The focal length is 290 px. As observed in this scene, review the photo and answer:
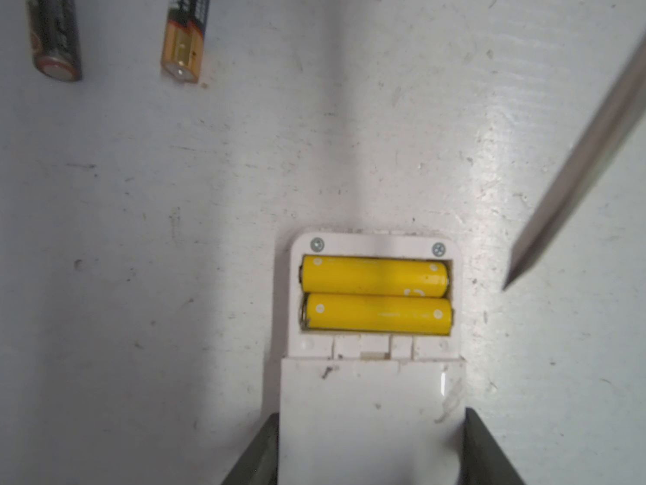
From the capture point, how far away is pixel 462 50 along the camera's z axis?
0.319 ft

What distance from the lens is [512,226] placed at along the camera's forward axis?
0.09 metres

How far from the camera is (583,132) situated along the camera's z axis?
0.09m

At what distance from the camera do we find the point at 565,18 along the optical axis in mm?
95

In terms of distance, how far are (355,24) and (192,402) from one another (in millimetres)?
128

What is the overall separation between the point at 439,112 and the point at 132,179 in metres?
0.10

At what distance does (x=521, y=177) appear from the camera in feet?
0.31

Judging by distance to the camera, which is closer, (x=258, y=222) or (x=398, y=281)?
(x=398, y=281)

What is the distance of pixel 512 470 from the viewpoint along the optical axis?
0.06 meters

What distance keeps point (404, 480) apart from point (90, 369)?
10.1 cm

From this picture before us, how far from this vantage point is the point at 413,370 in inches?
2.96

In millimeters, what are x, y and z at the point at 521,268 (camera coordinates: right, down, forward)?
(69, 8, 92)

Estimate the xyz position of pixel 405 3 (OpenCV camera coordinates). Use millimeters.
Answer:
(29, -74, 99)

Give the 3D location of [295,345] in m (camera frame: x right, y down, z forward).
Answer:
(-0.007, 0.027, 0.080)

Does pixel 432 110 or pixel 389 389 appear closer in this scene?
pixel 389 389

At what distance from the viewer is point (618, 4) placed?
0.309 feet

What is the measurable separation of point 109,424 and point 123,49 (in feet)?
0.37

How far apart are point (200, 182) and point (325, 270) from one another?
0.05 meters

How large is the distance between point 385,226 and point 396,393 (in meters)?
0.05

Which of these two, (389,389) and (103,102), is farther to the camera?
(103,102)

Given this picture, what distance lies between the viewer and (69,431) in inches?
3.95
